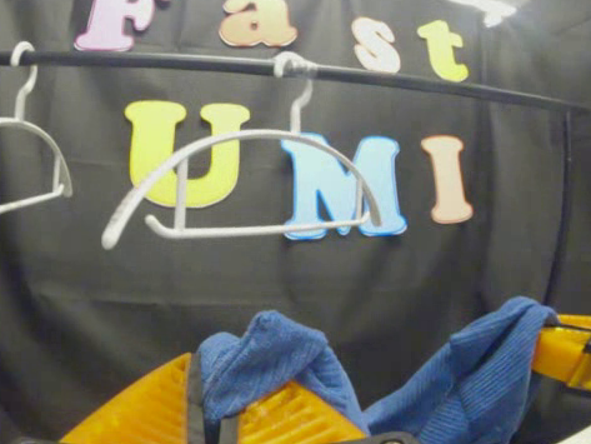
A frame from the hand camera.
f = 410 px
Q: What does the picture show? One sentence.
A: Orange gripper fingers and blue ribbed fabric are in front of white hangers on a black rail, with colourful letters reading "Fast UMI" on a dark backdrop.
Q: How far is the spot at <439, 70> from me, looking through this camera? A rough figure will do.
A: 1206 mm
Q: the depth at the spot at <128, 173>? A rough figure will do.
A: 904 mm
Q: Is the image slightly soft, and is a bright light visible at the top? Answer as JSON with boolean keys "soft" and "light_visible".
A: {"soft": true, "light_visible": true}
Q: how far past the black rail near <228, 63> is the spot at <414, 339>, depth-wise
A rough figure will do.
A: 720 mm
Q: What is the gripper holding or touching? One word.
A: Fabric
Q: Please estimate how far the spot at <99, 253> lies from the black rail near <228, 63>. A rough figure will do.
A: 683 mm
